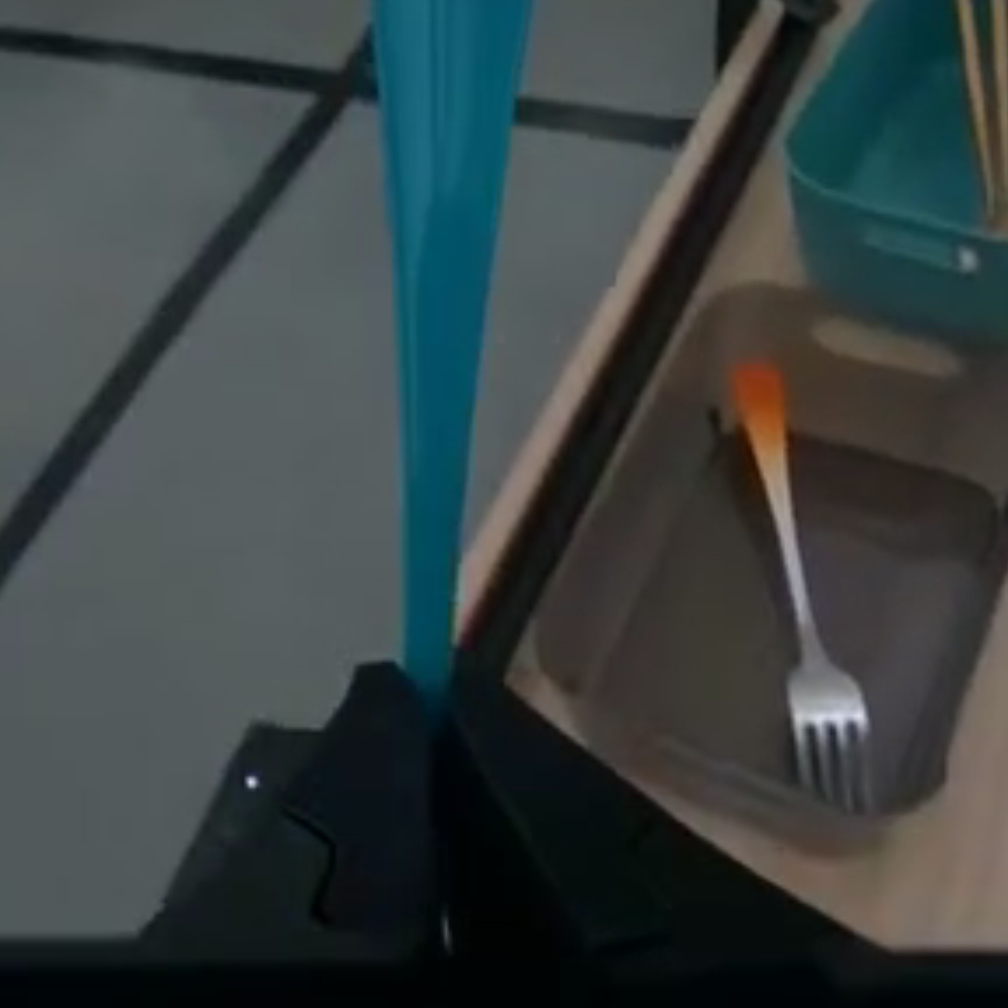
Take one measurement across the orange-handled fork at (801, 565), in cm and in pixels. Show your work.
Real size ≈ 18.4 cm
Opposite edges: (767, 364), (844, 809)
Size in pixels = √((844 - 767)² + (809 - 364)²) = 452 px
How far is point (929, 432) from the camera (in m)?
0.471
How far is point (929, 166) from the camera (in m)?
0.557
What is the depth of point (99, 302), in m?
1.979
